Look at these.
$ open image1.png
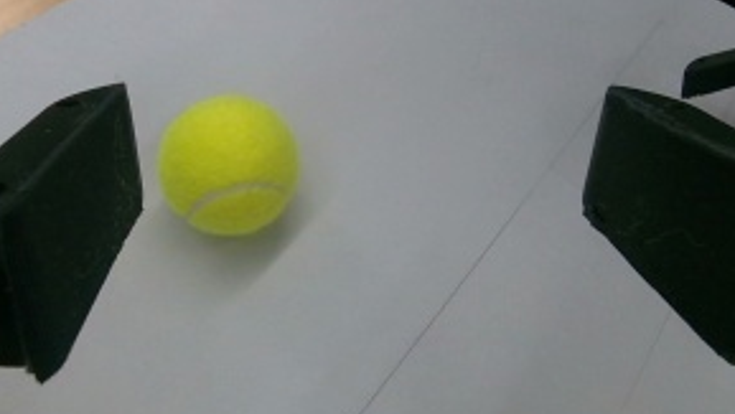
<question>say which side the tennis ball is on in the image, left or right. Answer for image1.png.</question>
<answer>left</answer>
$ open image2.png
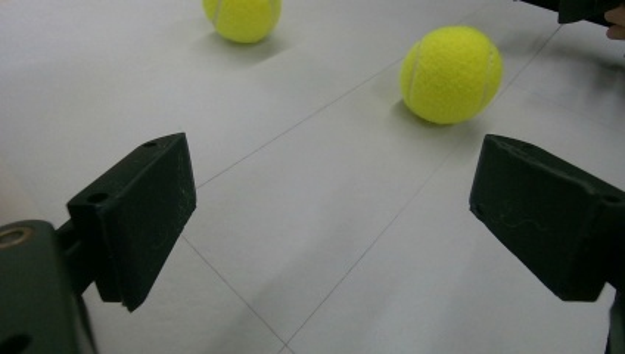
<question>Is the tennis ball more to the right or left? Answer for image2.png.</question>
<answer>right</answer>
